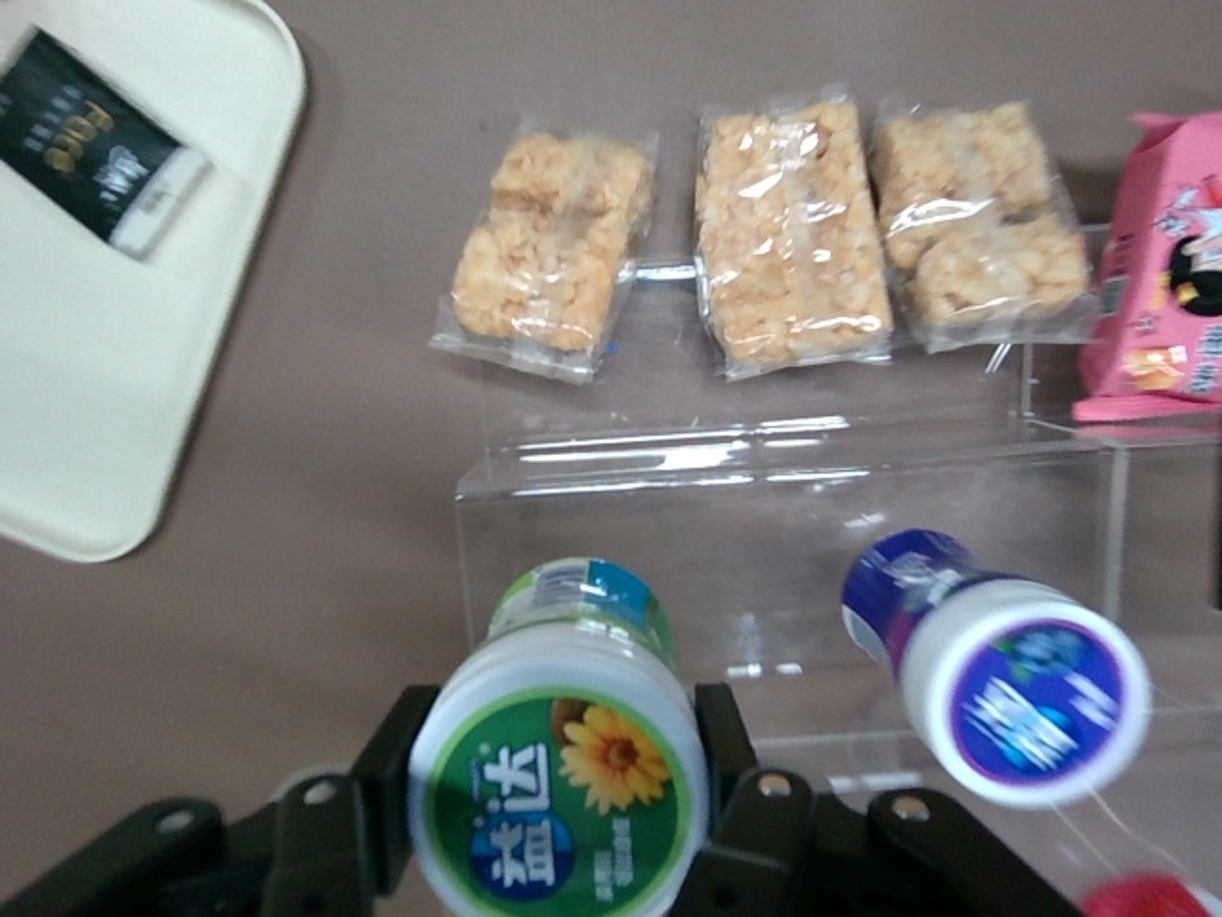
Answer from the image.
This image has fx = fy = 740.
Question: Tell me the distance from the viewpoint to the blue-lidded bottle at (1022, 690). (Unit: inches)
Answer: About 7.1 in.

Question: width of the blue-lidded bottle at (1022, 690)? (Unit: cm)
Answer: 5.2 cm wide.

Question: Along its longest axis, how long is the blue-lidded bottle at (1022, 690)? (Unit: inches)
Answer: Somewhere around 3.6 in.

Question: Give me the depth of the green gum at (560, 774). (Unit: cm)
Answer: 12.5 cm from the camera.

